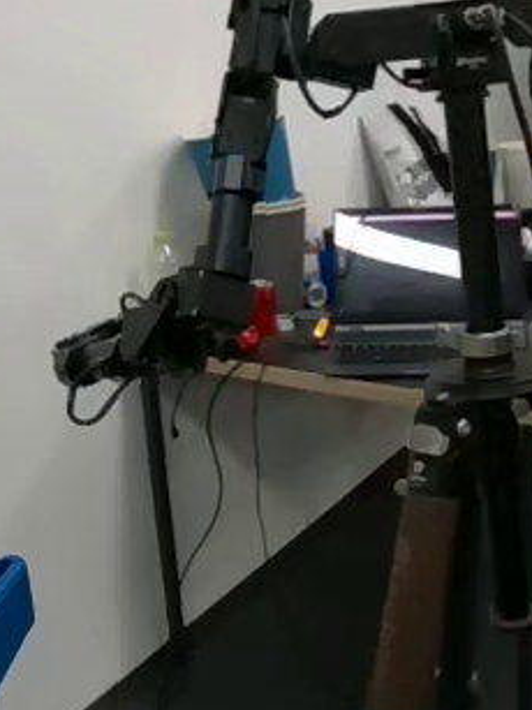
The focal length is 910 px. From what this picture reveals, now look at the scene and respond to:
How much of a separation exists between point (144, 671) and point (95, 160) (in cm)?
103.1

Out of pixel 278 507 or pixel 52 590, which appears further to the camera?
pixel 278 507

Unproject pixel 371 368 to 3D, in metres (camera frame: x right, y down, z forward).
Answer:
(0.178, 0.022, 1.525)

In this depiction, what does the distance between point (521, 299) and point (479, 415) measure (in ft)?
3.862

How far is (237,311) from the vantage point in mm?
643

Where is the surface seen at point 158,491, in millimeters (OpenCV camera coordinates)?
(-208, 267, 1837)

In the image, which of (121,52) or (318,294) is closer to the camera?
(121,52)

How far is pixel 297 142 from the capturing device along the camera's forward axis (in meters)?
2.159

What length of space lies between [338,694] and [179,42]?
1319 mm

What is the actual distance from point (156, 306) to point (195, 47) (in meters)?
1.296

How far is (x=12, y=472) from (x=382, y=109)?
142.1cm

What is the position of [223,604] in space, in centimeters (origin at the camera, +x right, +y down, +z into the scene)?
(-9.4, 57.0, 213.0)

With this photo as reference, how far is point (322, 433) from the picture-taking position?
7.844 feet

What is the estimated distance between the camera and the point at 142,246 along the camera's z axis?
1765 millimetres

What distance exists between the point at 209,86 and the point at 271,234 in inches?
13.98

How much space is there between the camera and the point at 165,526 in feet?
6.132

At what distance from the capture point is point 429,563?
677 mm

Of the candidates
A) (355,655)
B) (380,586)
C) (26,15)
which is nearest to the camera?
(26,15)

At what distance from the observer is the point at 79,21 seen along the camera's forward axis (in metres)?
1.583

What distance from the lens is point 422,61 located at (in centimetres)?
66.0

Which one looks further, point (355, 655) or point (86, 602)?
point (355, 655)

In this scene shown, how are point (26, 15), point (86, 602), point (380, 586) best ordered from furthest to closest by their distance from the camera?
point (380, 586) > point (86, 602) > point (26, 15)

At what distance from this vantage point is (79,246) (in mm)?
1643
